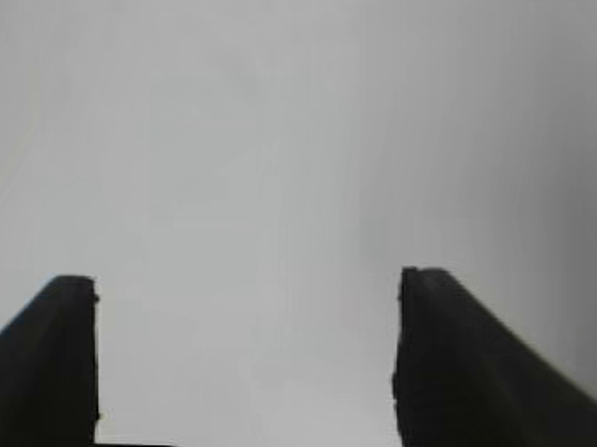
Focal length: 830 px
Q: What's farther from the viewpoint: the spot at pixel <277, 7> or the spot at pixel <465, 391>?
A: The spot at pixel <277, 7>
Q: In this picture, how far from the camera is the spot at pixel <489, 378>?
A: Approx. 9.1 cm
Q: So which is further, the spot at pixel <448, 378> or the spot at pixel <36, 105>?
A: The spot at pixel <36, 105>
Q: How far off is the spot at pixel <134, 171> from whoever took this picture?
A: Approx. 37.4 cm
